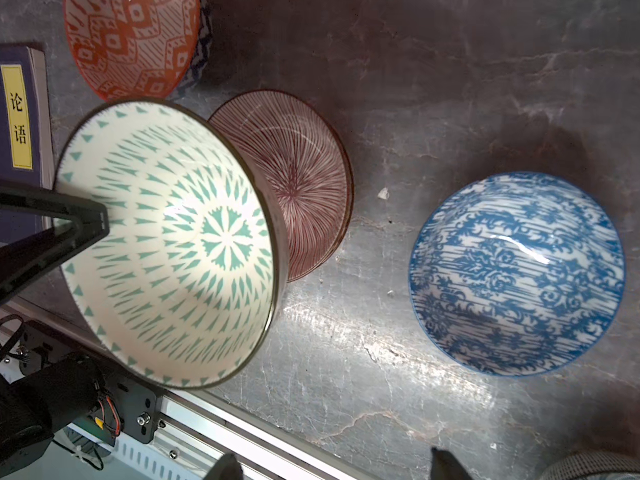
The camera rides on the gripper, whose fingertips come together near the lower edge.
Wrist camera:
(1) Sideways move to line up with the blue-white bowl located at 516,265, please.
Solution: 13.2cm to the right
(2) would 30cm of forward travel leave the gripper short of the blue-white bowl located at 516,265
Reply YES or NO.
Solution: NO
